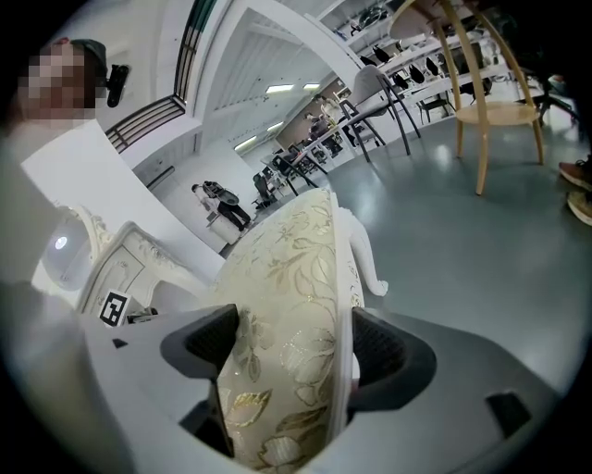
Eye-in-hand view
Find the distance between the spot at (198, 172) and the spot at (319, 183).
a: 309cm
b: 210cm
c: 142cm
a
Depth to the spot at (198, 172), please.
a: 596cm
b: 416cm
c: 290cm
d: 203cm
c
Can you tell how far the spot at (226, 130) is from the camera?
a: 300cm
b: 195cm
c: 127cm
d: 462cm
a
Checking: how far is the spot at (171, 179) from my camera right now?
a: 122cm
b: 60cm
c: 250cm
c
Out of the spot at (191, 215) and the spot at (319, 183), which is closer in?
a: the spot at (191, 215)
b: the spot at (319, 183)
b
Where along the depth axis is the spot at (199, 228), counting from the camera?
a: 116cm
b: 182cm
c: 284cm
c
